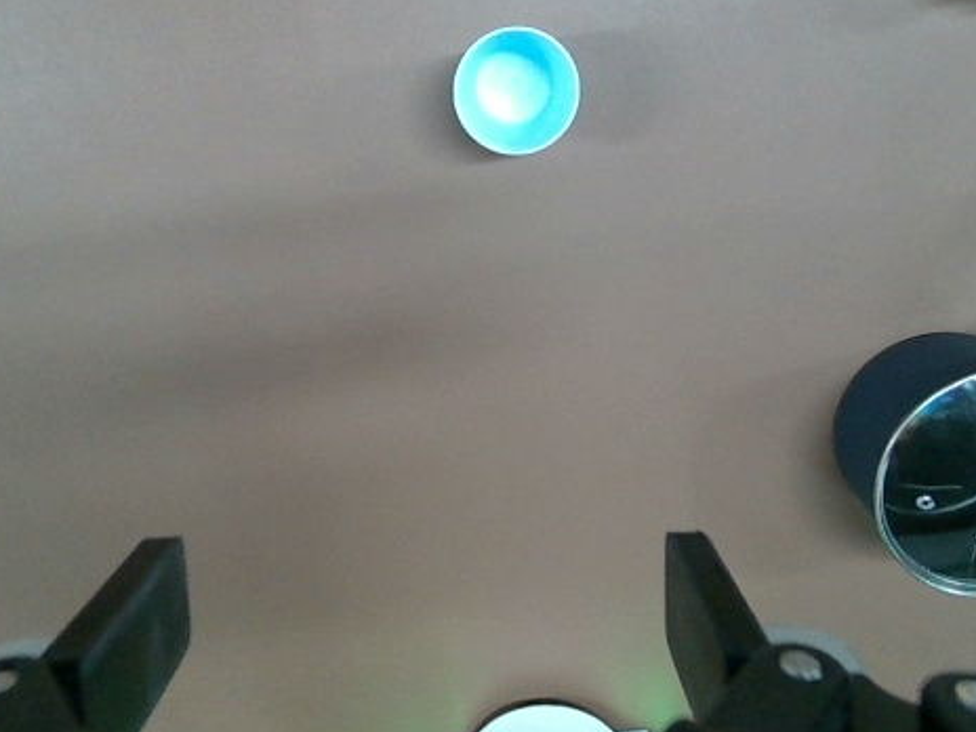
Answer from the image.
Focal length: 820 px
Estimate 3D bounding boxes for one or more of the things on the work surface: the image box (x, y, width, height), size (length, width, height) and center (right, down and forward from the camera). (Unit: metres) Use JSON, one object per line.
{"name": "light blue cup", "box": [454, 27, 127, 129], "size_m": [0.080, 0.078, 0.055], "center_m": [0.018, -0.182, 0.526]}

